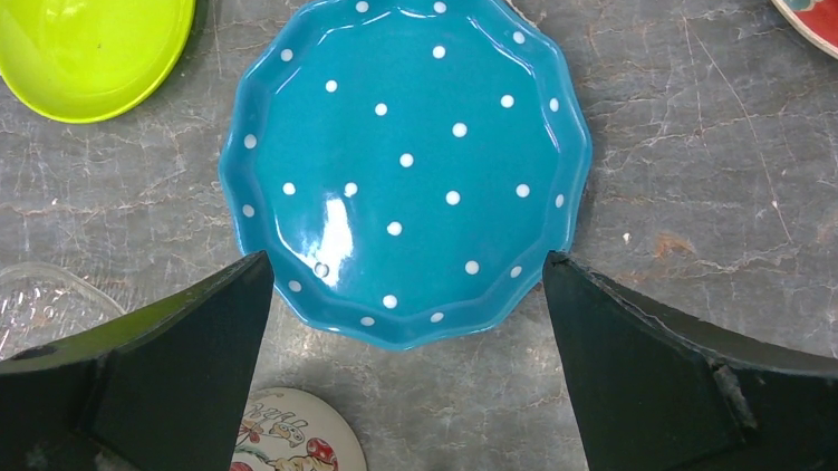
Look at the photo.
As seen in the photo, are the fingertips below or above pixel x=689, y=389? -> above
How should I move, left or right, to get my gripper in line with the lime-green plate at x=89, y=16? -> left
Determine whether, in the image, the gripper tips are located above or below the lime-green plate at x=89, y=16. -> below
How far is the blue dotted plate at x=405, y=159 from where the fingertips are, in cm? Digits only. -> 12.4
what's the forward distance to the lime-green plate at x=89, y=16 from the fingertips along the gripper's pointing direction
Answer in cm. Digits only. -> 21.6
